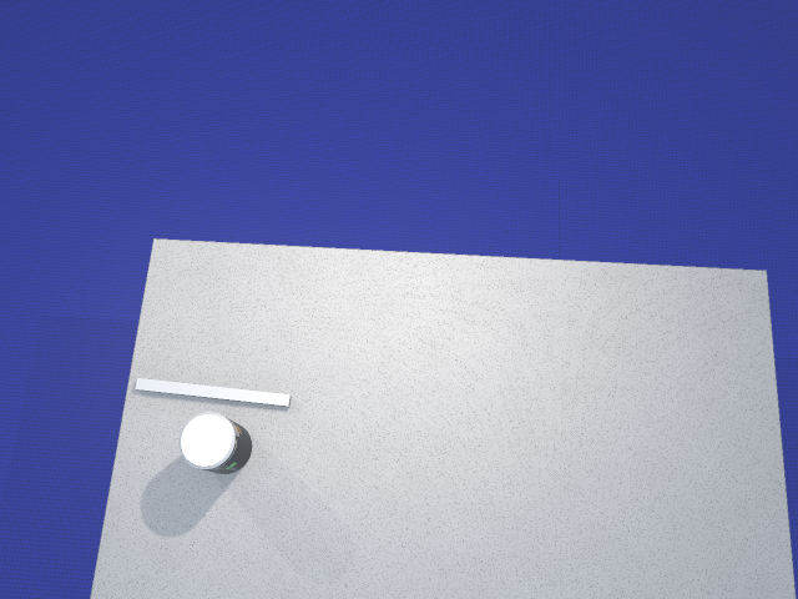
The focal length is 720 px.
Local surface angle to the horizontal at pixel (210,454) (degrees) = 0°
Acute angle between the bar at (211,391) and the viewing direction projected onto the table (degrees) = 79°
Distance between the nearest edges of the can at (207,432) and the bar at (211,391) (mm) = 31 mm
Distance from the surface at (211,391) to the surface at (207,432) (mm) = 123 mm
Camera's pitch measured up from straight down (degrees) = 17°
